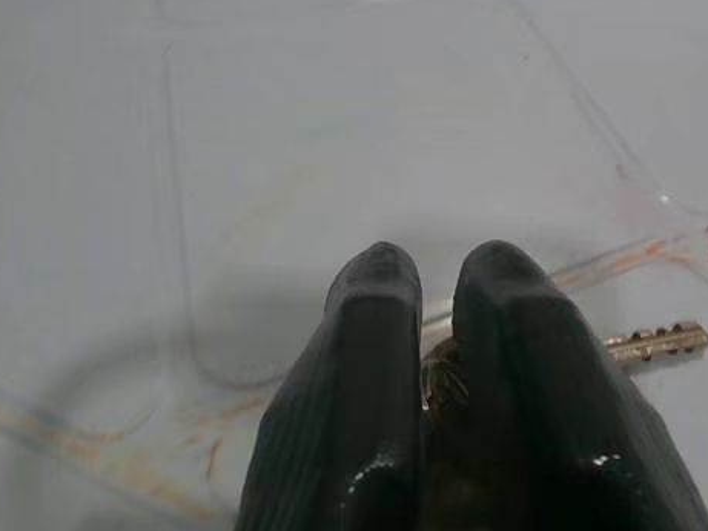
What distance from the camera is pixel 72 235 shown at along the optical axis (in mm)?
127

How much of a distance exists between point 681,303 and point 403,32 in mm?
107

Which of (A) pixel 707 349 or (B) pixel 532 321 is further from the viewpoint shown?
(A) pixel 707 349

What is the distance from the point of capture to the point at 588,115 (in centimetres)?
15.9

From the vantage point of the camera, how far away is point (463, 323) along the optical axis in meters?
0.090

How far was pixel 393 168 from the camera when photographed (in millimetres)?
143

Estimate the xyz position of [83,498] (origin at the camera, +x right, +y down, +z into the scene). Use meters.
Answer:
(-0.042, 0.036, 0.101)

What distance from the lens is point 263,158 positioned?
142 millimetres

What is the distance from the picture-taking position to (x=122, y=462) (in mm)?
102

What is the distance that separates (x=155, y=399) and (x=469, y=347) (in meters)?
0.052

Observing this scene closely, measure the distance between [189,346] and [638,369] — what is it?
0.272 ft

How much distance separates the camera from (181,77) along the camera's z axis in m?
0.158

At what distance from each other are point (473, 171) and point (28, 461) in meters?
0.104

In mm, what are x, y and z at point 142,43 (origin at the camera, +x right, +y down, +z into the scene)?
(-56, -59, 166)

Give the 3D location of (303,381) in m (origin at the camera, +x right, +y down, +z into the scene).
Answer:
(-0.005, 0.013, 0.070)

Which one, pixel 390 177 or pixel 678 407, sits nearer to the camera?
pixel 678 407

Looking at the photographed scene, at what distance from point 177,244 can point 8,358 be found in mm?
35

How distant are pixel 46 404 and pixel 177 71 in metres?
0.090

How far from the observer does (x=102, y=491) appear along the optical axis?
10.2 cm

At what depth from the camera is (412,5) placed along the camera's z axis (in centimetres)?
18.8

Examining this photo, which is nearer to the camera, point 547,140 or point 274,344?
point 274,344

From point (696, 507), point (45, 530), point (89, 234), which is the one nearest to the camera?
point (696, 507)

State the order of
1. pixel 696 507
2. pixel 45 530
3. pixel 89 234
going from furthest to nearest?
pixel 89 234, pixel 45 530, pixel 696 507
